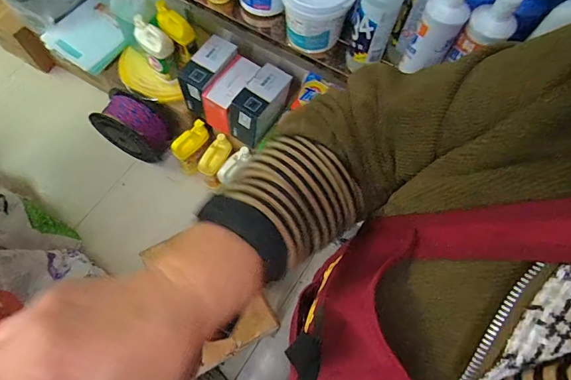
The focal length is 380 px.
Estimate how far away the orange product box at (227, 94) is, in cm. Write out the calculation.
Edges: (245, 57), (212, 128)
Physical size ≈ 25.4 cm
Apparent size = √((245 - 212)² + (128 - 57)²) = 78 px
Distance from the camera = focal length · physical size / apparent size = 380 · 25.4 / 78 = 123.7 cm
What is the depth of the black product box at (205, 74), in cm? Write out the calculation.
Edges: (229, 41), (191, 113)
Physical size ≈ 27.3 cm
Apparent size = √((229 - 191)² + (113 - 41)²) = 81 px
Distance from the camera = focal length · physical size / apparent size = 380 · 27.3 / 81 = 128.1 cm
